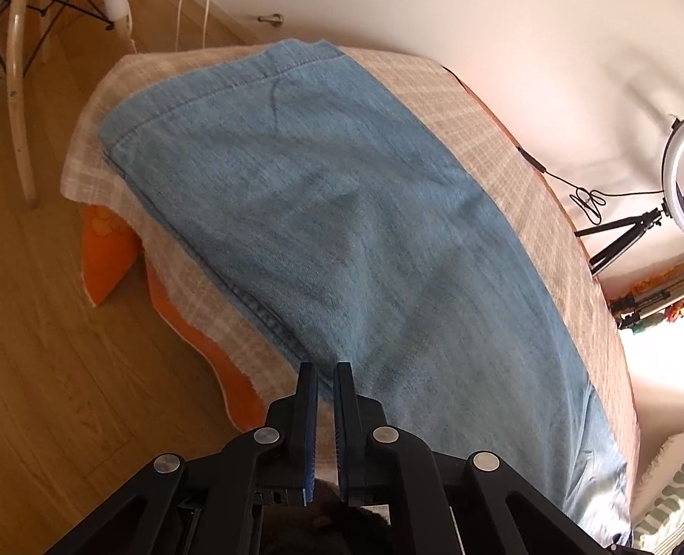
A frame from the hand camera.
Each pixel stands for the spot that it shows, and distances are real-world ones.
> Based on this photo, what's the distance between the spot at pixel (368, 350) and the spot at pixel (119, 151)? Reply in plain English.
Best guess: 6.4 inches.
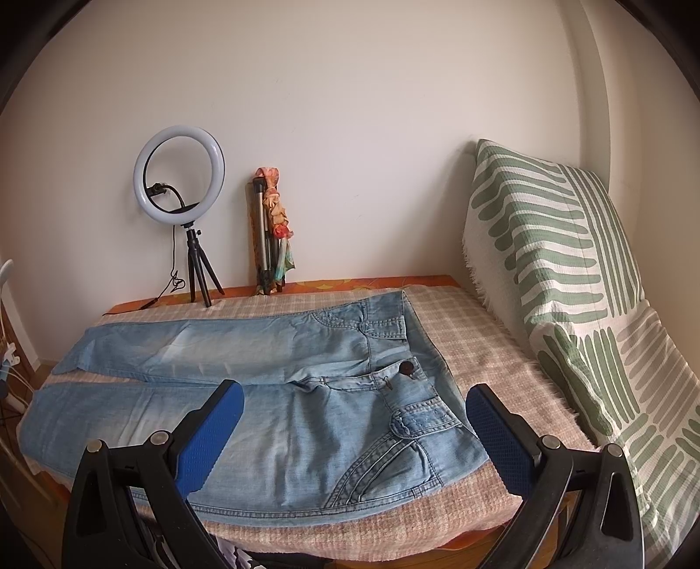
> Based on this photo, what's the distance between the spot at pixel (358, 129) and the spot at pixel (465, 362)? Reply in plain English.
Best guess: 22.9 inches.
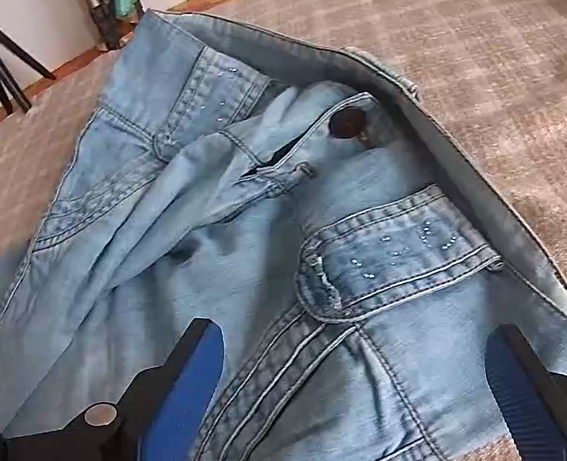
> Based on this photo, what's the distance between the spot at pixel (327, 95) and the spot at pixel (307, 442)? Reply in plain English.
Best guess: 7.8 inches.
